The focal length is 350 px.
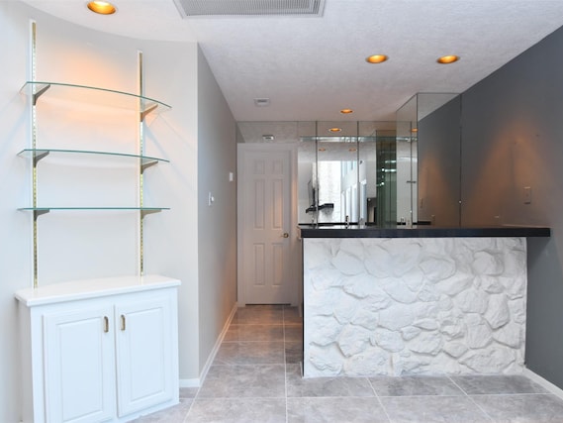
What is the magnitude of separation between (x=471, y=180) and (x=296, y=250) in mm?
2280

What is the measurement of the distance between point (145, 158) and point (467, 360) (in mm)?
2699

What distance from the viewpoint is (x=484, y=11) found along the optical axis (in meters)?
2.02

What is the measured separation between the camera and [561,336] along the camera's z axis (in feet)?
7.23

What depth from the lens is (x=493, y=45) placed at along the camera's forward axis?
7.97ft

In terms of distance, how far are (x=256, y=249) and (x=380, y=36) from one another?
124 inches

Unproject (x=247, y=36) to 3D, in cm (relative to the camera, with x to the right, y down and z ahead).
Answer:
(-22, -116, 234)

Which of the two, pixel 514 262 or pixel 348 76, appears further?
pixel 348 76

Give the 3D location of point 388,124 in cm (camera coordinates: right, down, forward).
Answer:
(138, -112, 447)

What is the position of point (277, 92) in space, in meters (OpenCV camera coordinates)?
(-0.04, -1.17, 3.46)

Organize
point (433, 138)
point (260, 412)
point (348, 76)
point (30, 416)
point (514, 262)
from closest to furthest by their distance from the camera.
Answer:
point (30, 416) < point (260, 412) < point (514, 262) < point (348, 76) < point (433, 138)

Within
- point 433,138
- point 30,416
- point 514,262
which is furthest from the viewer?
point 433,138

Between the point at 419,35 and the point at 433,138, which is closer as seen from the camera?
the point at 419,35

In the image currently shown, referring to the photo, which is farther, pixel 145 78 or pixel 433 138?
pixel 433 138

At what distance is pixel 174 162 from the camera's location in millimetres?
2461

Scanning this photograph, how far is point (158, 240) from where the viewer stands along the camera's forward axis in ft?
8.06

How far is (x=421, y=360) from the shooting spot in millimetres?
2592

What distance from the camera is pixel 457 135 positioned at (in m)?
3.49

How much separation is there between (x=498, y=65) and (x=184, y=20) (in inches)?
95.6

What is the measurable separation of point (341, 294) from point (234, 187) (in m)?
2.43

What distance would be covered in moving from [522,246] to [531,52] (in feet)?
4.59

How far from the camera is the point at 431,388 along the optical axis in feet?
7.83

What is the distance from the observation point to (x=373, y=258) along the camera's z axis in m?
2.56
